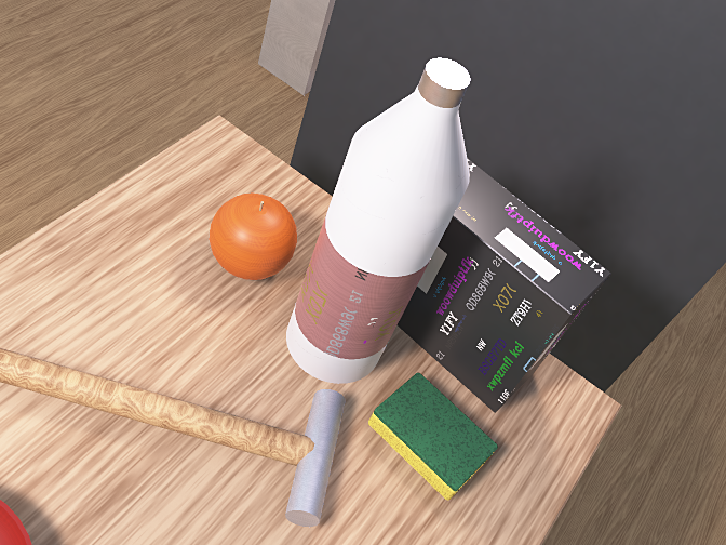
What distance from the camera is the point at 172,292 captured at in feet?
2.518

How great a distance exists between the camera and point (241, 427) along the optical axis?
67.5 centimetres

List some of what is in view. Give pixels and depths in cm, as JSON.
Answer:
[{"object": "sponge", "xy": [432, 435], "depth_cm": 71.8}, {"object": "hammer", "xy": [196, 422], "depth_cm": 67.0}, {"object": "bottle", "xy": [381, 228], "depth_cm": 60.0}]

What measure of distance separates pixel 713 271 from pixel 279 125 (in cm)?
132.7

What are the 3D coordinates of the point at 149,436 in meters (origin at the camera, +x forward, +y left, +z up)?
(0.678, 0.168, -0.129)

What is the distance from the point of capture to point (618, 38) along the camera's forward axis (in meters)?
0.847

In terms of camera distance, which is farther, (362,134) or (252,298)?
(252,298)

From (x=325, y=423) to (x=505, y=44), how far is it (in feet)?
1.535

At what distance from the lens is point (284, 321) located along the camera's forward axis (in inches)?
30.71

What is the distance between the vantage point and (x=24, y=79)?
1.943 meters

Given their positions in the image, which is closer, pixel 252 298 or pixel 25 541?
pixel 25 541

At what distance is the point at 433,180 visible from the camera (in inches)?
22.61

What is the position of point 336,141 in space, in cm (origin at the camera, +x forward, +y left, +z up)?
(114.8, 3.5, 17.5)

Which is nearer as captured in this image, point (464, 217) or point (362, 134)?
point (362, 134)

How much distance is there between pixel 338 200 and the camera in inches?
24.45

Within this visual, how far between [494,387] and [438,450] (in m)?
0.087

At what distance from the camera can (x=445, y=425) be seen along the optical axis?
72.7 centimetres

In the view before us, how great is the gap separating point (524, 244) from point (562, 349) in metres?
0.464
